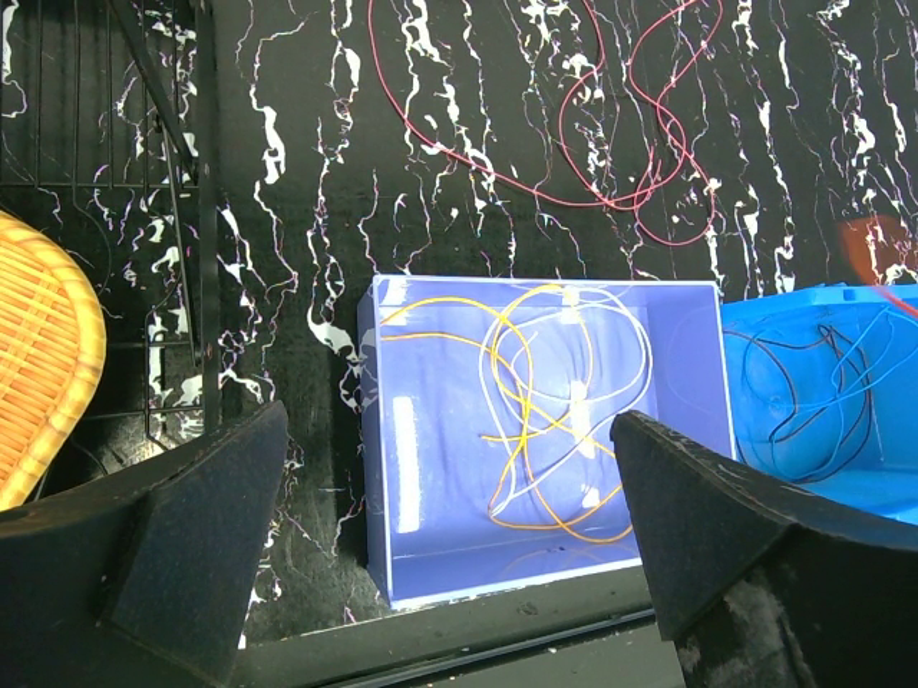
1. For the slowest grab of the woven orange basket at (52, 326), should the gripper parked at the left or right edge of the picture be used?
right
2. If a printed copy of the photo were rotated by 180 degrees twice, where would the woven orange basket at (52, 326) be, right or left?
left
